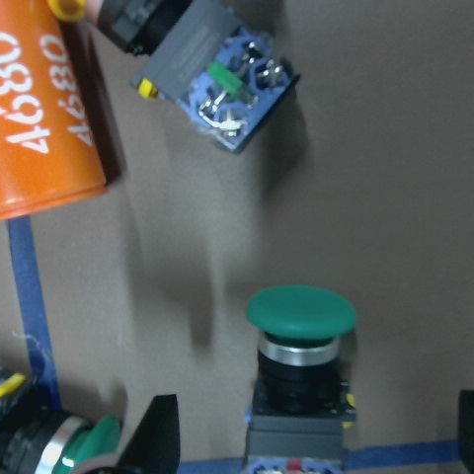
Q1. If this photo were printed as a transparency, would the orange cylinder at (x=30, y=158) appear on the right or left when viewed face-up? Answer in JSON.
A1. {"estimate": "left"}

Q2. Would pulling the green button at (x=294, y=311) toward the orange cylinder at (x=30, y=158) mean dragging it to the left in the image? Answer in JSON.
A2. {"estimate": "yes"}

